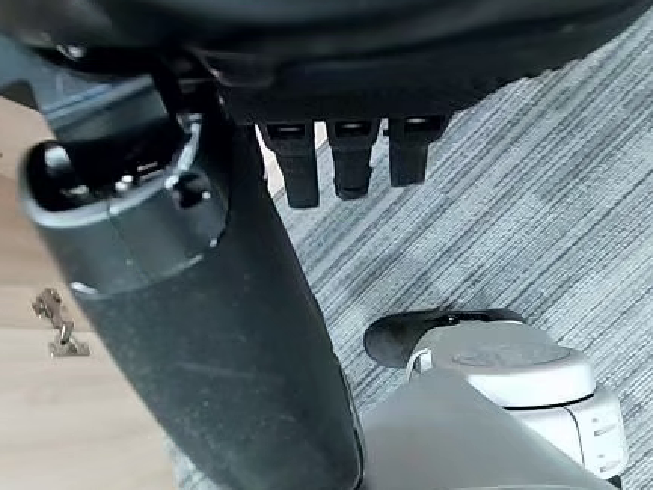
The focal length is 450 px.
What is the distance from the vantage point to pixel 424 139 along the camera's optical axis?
0.102 metres

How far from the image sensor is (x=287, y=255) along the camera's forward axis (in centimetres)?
8.6

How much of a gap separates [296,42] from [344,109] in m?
0.023

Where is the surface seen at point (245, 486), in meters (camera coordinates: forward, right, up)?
(0.097, -0.018, -0.051)

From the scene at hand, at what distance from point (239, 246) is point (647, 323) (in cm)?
61.6

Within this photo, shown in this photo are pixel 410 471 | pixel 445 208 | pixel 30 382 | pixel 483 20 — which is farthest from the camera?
pixel 445 208

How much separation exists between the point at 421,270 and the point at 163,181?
1.904 feet

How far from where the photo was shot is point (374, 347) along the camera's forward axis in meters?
0.599

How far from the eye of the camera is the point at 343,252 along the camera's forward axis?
2.162 feet

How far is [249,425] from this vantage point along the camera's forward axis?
88 millimetres

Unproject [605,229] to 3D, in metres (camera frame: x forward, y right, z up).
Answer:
(0.568, 0.336, 0.019)

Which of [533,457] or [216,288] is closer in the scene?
[216,288]

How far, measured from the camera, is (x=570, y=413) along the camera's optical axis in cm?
29.8

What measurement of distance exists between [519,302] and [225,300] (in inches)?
22.54

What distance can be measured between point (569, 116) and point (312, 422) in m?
0.623

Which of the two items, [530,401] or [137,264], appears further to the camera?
[530,401]

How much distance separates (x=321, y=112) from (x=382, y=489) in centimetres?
11.8

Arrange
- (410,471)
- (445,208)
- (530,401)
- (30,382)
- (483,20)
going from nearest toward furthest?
(483,20), (410,471), (530,401), (30,382), (445,208)

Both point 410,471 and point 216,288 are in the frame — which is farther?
point 410,471

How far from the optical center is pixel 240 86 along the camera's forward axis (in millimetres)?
62

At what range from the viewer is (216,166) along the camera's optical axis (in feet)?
0.213

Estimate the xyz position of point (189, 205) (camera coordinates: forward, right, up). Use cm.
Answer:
(6.3, -2.0, 0.6)

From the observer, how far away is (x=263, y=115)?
0.235 feet
